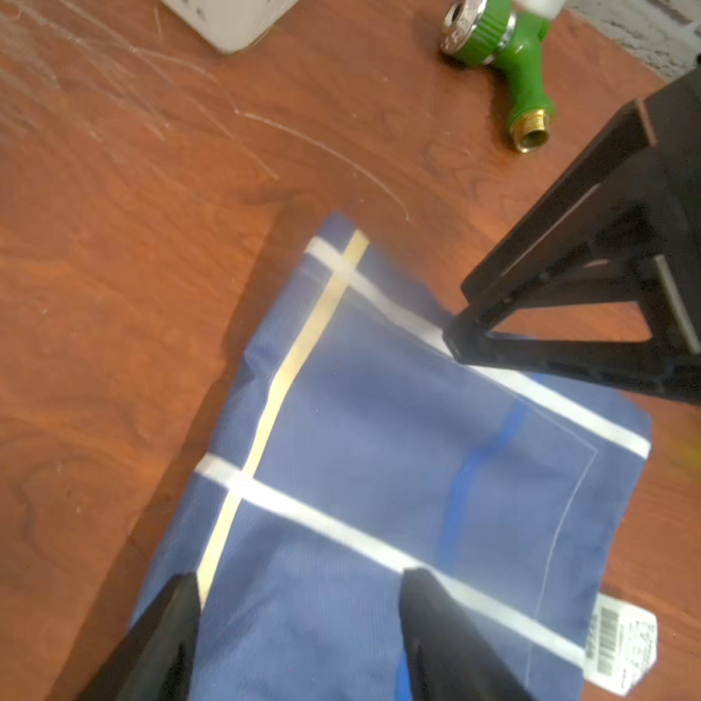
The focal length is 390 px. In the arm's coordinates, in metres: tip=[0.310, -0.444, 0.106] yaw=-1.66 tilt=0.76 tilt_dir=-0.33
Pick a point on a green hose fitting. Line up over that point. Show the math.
Green hose fitting: at (526, 73)
Spot straight below the gripper: (264, 527)
Offset right in the image: about 0.165 m
Offset up in the image: about 0.259 m
Image right, in the arm's axes = (cos(yaw), sin(yaw)) = (cos(-1.66), sin(-1.66)) = (-0.089, -0.996)
Image up, in the arm's axes = (-sin(yaw), cos(yaw)) = (0.996, -0.089)
Move = offset right * image right + offset up * image up = 0.165 * (-0.089, -0.996) + 0.259 * (0.996, -0.089) = (0.243, -0.187) m
Target = tip + move = (0.310, -0.444) + (0.243, -0.187) = (0.553, -0.631) m
Distance to move = sqrt(0.243^2 + (-0.187)^2) = 0.307 m
Lined up before moving (within 0.02 m)? 0.307 >= 0.02, so no
